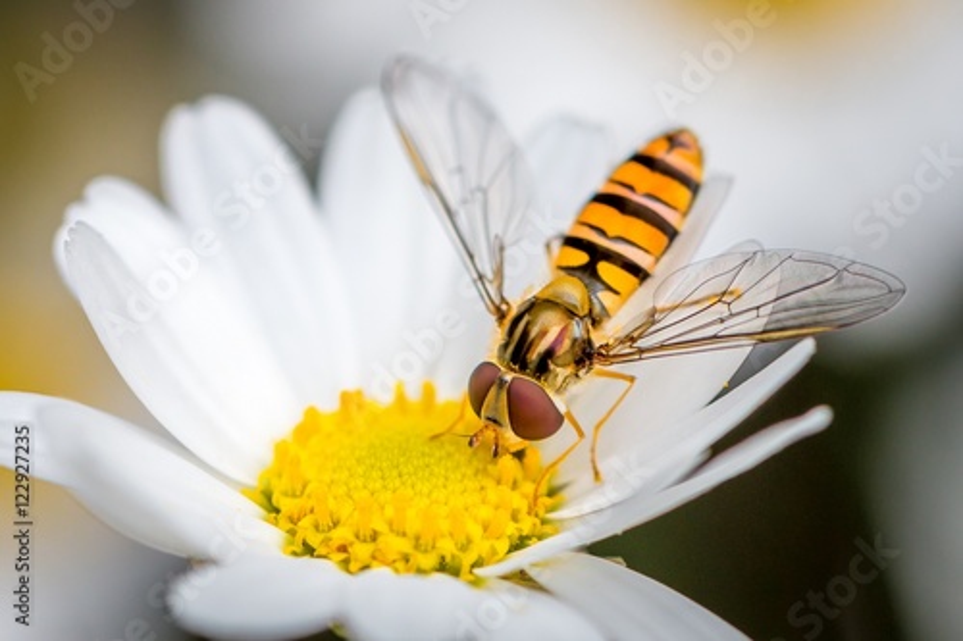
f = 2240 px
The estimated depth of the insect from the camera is seventy-three millimetres.
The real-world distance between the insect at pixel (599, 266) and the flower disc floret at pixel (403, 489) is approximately ten millimetres.
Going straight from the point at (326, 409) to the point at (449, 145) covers ten millimetres.
